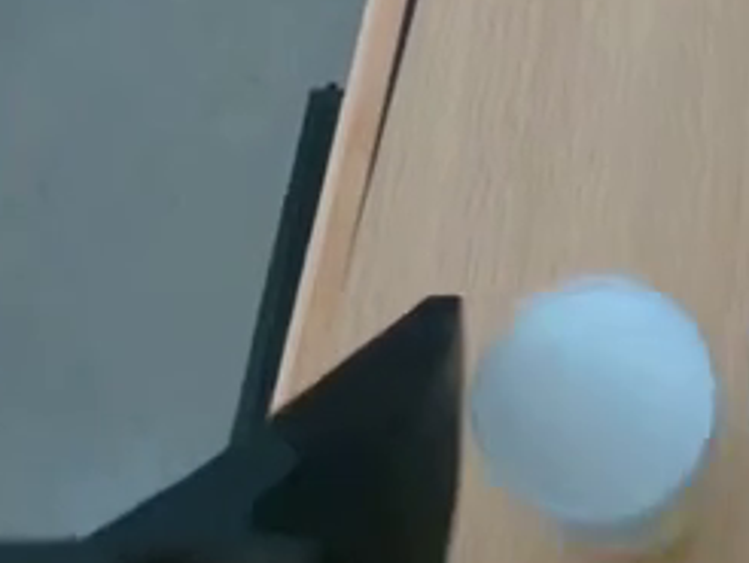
### What gripper opening do I need for the white-capped bottle seen at [589, 409], in millimeters? Roughly is fine.
24 millimeters

### How far back from the lens is the white-capped bottle seen at [589, 409], in millimeters? Roughly is fine.
99 millimeters

